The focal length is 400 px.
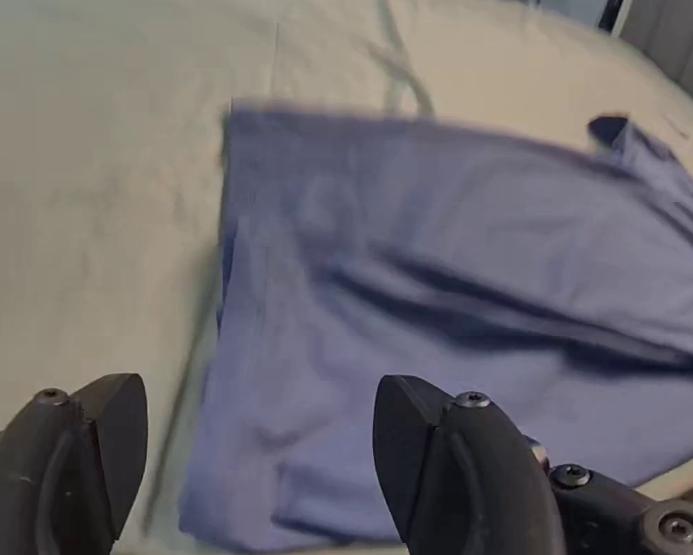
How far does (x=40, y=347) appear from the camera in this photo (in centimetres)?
17.4

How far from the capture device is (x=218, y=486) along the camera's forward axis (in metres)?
0.17

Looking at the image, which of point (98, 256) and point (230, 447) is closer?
point (230, 447)

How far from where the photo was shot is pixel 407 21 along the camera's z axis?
0.56m

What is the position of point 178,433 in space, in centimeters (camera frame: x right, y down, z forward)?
(-8.0, 8.2, 18.2)

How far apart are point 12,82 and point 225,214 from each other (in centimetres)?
31.7

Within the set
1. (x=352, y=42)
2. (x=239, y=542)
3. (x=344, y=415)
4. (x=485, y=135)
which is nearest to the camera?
(x=239, y=542)

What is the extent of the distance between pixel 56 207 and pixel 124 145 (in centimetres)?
8.0

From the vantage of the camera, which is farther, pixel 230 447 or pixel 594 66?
pixel 594 66

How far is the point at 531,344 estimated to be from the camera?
0.25 m

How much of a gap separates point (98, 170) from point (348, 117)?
0.22 metres

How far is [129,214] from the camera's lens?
236 mm

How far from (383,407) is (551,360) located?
0.19 m

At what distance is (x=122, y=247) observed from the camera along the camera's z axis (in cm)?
22.3

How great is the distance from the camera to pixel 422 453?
0.09 meters

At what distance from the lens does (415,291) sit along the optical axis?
25.1 centimetres

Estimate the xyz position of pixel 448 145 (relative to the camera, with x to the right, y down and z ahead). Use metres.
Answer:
(0.097, -0.117, 0.347)

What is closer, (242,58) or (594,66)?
(242,58)

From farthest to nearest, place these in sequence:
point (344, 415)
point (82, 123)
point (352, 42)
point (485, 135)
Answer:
point (352, 42) > point (485, 135) > point (82, 123) > point (344, 415)

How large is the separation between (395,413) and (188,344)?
0.14 metres

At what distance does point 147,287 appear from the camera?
0.21 m

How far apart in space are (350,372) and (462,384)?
0.07 meters

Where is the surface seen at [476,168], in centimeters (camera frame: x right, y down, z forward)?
(11.8, -9.1, 33.7)
